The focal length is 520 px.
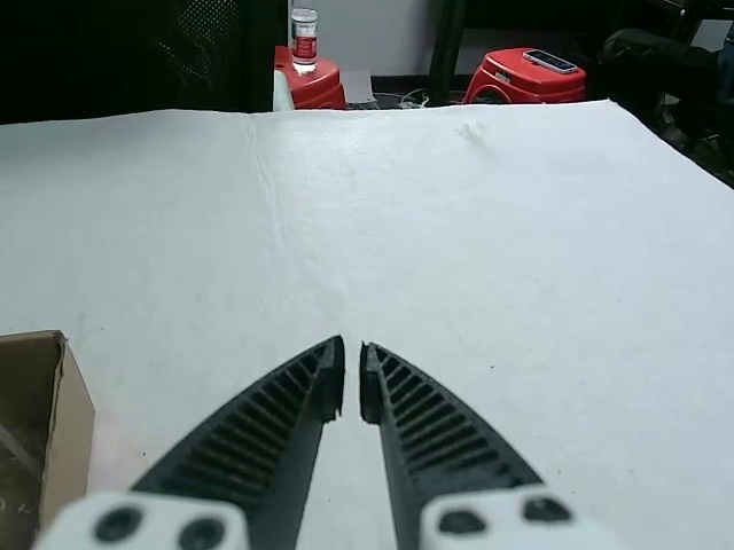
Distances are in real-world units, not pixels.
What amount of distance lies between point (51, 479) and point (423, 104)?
6.266 ft

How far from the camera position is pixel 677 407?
0.826 ft

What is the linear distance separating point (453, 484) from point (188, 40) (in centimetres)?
50.2

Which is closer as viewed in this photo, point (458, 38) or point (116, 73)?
point (116, 73)

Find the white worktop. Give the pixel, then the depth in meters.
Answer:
(459, 229), 0.342 meters

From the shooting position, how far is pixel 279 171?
373 mm

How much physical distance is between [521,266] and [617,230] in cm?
9.0

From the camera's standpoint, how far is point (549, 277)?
315mm

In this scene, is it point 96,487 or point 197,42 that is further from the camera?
point 197,42

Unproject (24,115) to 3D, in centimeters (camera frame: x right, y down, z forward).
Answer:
(-32.1, -14.6, 47.0)

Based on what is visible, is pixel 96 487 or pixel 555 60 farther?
pixel 555 60

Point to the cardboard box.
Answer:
[47, 425]

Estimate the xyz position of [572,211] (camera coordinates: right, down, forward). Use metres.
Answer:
(0.141, -0.046, 0.372)

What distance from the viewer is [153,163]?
0.36 meters

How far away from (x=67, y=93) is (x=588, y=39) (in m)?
1.90

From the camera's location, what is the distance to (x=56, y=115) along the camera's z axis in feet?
1.58

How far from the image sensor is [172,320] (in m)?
0.26

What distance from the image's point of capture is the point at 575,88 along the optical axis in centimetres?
136.1

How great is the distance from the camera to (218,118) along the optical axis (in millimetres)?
420
